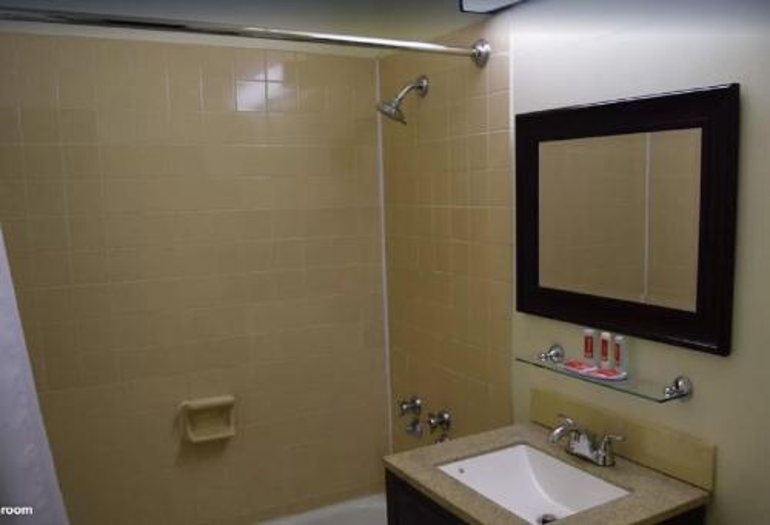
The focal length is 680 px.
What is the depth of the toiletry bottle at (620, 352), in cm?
179.8
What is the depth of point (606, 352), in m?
1.83
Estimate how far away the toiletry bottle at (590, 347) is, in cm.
187.9
